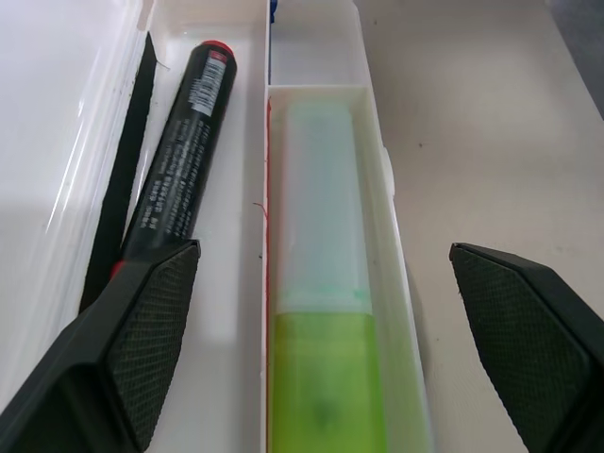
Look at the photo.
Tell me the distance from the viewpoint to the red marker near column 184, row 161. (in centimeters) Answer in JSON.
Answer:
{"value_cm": 12.4}
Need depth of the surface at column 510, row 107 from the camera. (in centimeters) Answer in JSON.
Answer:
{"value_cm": 15.7}
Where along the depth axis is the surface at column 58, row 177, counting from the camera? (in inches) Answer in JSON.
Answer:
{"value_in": 4.6}
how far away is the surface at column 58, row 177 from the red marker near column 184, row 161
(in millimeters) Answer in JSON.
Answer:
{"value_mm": 39}
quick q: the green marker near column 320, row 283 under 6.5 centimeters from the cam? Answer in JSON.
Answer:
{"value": false}
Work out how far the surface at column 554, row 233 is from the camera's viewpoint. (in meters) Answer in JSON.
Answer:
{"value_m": 0.132}
